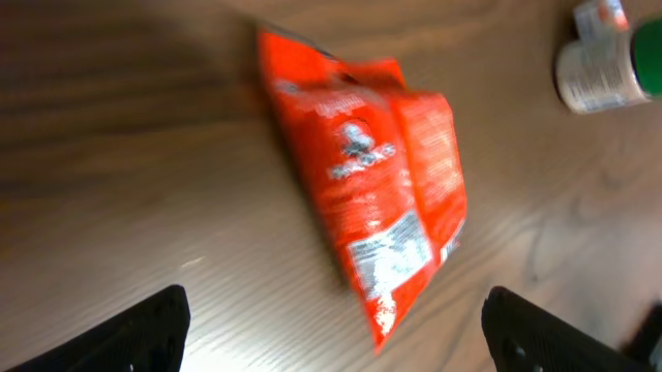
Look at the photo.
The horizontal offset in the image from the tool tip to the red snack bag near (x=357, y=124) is twelve millimetres right.
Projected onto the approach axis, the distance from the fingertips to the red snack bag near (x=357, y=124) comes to eighty-seven millimetres.
